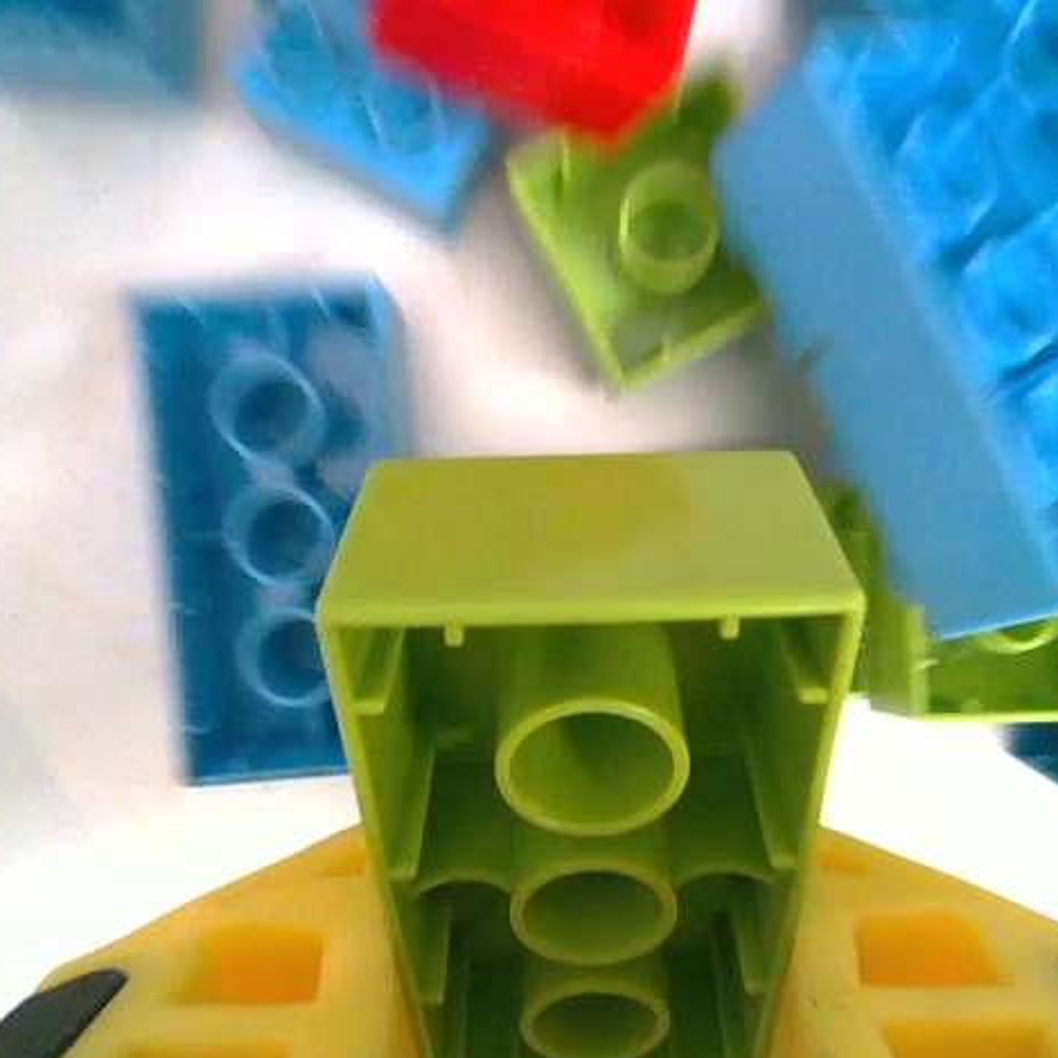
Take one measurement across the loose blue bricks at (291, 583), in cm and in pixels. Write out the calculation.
True size ≈ 6.2 cm
Endpoints: (264, 291), (310, 774)
Size in the image = √((310 − 264)² + (774 − 291)²) = 485 px
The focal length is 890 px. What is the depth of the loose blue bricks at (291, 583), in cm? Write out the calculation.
Distance from the camera = focal length × true size ÷ size in the image = 890 × 6.2 ÷ 485 = 11.4 cm
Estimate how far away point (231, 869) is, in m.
0.139
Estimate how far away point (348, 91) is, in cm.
11.1
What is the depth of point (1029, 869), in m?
0.146
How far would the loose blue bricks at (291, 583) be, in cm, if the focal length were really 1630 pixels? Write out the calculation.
Distance from the camera = focal length × true size ÷ size in the image = 1630 × 6.2 ÷ 485 = 20.8 cm
